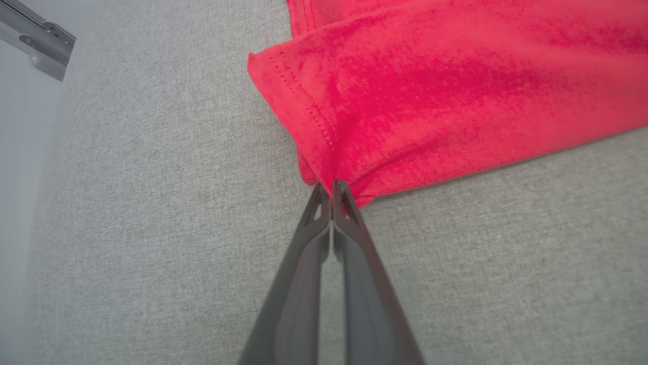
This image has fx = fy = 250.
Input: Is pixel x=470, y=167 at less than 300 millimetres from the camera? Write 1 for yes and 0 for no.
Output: 1
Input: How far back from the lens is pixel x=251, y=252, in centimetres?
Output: 13.4
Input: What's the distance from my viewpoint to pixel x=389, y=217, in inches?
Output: 4.8
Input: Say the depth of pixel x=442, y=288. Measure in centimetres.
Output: 11.3
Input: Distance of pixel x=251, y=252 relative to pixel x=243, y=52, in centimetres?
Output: 13.1
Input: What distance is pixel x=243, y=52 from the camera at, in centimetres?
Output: 16.7
